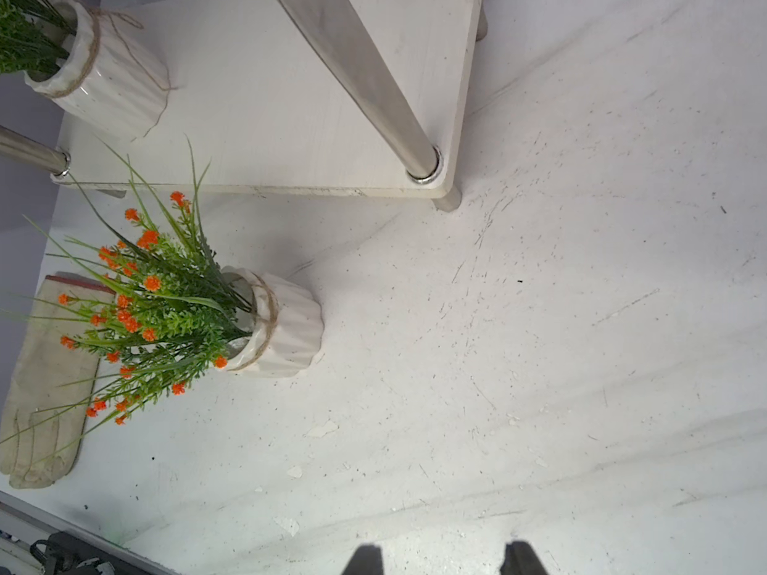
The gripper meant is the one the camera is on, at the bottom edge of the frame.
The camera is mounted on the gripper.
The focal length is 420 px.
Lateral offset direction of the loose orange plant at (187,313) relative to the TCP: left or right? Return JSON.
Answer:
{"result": "left"}
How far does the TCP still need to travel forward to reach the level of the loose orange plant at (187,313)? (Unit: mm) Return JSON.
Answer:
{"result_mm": 189}
